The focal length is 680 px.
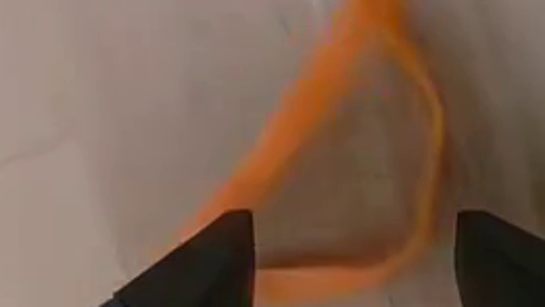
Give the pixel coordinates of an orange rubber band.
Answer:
(362, 59)

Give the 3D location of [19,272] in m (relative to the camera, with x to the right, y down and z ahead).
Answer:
(-0.047, 0.022, 0.129)

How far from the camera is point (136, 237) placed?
123mm

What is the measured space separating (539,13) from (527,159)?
0.023m

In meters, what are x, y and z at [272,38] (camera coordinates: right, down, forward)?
(0.000, -0.019, 0.112)

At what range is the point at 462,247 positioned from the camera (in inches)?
4.17

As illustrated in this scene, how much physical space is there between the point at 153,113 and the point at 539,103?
6.4cm

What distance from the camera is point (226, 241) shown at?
0.091 m

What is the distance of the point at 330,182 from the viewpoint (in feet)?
0.373

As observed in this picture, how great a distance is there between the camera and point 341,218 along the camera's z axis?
0.375ft

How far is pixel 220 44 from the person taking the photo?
11.4 cm

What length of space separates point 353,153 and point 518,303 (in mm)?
36

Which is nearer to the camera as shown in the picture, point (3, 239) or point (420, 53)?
point (420, 53)

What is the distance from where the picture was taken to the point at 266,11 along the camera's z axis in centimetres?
11.2

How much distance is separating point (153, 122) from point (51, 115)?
0.019 m

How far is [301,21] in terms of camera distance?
0.364 feet
